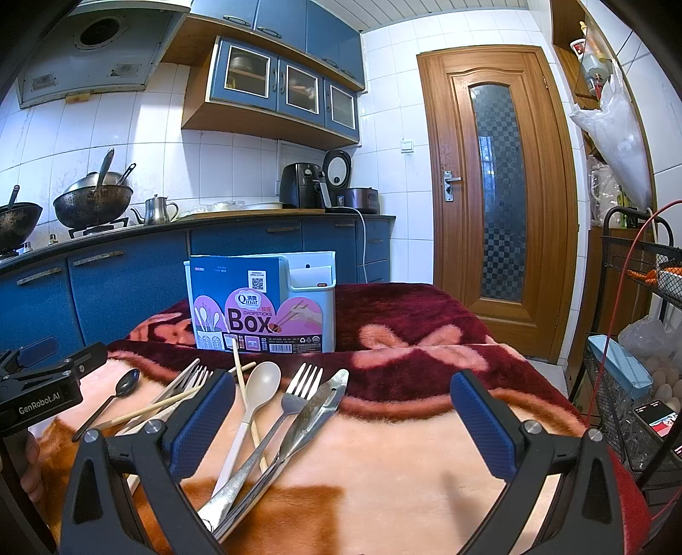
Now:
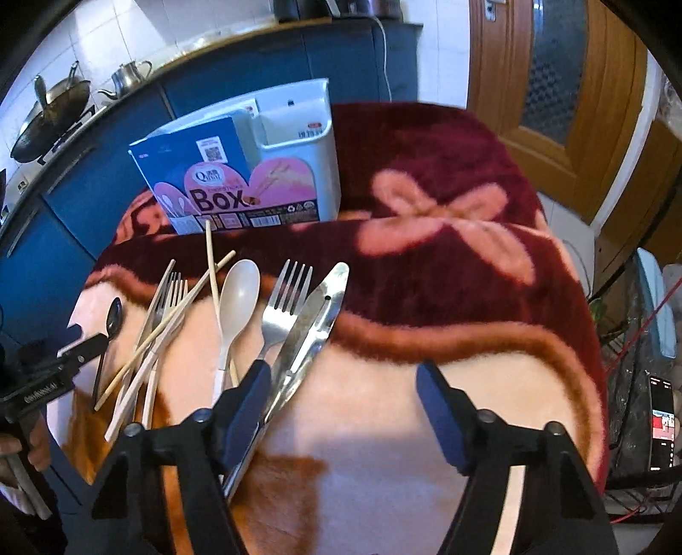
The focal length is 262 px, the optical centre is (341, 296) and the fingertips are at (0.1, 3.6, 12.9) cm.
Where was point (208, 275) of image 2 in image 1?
[234, 370]
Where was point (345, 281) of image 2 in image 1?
[346, 380]
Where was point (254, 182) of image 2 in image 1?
[280, 312]
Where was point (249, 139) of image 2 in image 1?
[284, 279]
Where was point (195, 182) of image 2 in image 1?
[236, 302]
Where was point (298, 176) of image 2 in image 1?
[312, 314]
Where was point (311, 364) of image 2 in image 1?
[322, 426]
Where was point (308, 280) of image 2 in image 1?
[319, 378]
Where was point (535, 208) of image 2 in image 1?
[485, 334]
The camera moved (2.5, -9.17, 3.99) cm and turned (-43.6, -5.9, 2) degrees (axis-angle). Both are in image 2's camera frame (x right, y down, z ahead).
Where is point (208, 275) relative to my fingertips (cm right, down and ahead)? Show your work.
In image 1: (234, 370)
Lens distortion: too large to triangulate
Depth by eye ≈ 19.0 cm
Right of the camera ≈ -10.7 cm
Down from the camera ≈ -1.7 cm
Offset = (right, down, depth) − fingertips = (-10.7, -1.7, 19.0) − (0.1, 3.6, 12.9) = (-10.8, -5.3, 6.1) cm
Would closing now pinch that exact spot? no
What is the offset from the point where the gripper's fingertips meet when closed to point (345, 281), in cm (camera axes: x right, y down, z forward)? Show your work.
In image 1: (346, 380)
Lens distortion: small
With the camera's turn undone = (346, 380) rotated by (43.6, 5.9, -2) degrees = (375, 168)
Disparity in y = 168 − 281 = -113 px
Pixels from centre = 168 − 296 = -128 px
Depth = (focal length × move down − pixels from centre × move ahead) ÷ disparity = (262 × (-9.17) − (-128) × 3.99) ÷ (-113) = (-2402.54 − (-510.72)) ÷ (-113) = -1891.82 ÷ (-113) = 16.7 cm
Right of the camera = (x − centre x) × depth ÷ focal length = (345 − 341) × 16.7 ÷ 262 = 0.3 cm
Down from the camera = (y − centre y) × depth ÷ focal length = (281 − 296) × 16.7 ÷ 262 = -1.0 cm
Offset = (right, down, depth) − fingertips = (0.3, -1.0, 16.7) − (0.1, 3.6, 12.9) = (0.2, -4.6, 3.8) cm
Would closing now pinch that exact spot? no
